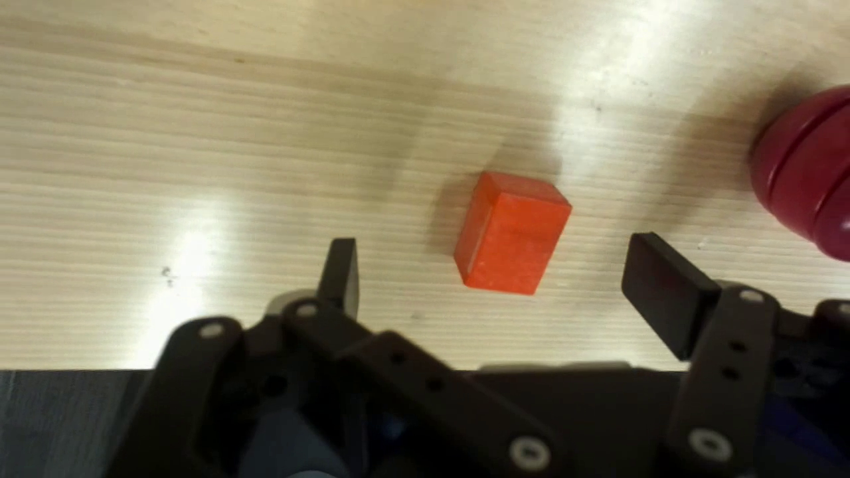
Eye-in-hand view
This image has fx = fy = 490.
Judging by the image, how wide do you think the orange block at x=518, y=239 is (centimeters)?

3.6 centimeters

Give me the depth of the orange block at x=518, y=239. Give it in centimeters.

18.0 centimeters

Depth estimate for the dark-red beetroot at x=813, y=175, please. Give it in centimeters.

16.6 centimeters

